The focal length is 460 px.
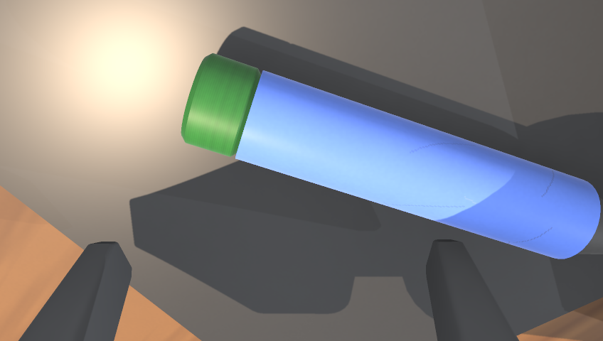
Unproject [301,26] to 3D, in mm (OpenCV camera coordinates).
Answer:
(0, -28, 88)

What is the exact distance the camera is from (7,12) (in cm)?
8.9

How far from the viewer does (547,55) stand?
0.089 meters

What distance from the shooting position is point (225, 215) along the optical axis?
0.363 ft

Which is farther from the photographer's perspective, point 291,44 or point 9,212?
point 9,212

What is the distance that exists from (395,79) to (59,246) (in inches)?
3.69

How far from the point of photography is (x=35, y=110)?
9.9 cm

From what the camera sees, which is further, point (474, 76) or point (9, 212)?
point (9, 212)

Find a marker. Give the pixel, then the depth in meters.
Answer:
(389,160), 0.083 meters

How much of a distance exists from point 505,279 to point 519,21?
6.5 centimetres

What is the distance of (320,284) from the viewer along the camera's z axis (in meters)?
0.121

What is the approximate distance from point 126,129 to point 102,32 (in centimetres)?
2.1

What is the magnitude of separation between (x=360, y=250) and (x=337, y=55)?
5.0 centimetres

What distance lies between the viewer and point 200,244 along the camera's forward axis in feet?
0.379

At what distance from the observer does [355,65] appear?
0.092m

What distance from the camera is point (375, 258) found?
116mm

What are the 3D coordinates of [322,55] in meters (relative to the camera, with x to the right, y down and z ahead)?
(0.004, -0.023, 0.091)

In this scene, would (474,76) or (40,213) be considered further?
(40,213)
